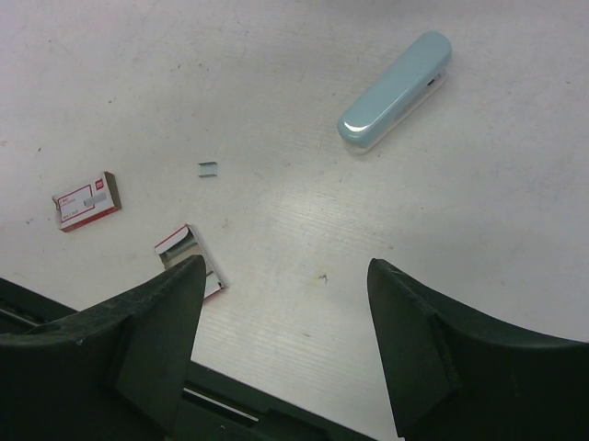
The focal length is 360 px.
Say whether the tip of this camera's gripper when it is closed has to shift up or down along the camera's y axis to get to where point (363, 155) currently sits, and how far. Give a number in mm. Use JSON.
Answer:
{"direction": "up", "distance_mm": 74}

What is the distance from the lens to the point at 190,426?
1.021 ft

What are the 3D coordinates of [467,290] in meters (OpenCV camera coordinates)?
(0.136, 0.056, 0.280)

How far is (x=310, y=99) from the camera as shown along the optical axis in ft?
1.10

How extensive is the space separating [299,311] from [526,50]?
0.954 ft

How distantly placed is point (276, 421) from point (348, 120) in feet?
0.83

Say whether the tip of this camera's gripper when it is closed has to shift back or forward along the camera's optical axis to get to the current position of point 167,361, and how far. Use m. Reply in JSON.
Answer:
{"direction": "back", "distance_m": 0.046}

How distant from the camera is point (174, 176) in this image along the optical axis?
0.35 m

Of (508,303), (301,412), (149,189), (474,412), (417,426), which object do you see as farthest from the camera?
(149,189)

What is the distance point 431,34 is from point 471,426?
0.28m

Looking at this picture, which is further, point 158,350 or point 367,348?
point 367,348

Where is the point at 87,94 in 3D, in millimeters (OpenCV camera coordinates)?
(-225, -137, 393)

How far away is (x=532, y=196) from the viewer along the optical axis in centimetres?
28.1

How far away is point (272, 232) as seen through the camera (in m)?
0.32

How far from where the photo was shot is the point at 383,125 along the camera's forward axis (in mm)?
281

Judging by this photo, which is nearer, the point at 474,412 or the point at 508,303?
the point at 474,412

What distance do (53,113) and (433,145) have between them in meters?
0.40

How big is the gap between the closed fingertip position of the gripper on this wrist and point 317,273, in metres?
0.16

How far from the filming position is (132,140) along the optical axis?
37.1 centimetres

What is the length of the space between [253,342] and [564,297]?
0.24 meters

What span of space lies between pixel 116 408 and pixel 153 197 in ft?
1.00

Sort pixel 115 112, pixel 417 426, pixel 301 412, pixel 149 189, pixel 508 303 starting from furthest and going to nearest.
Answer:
pixel 115 112 > pixel 149 189 > pixel 301 412 > pixel 508 303 > pixel 417 426

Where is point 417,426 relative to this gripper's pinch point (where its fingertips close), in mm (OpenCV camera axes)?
(35, 35, -57)

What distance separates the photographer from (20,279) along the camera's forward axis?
37.5cm

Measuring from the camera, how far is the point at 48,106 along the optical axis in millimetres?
403

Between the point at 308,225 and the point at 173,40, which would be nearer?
the point at 308,225

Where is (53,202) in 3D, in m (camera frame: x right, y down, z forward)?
(-0.254, -0.018, 0.381)
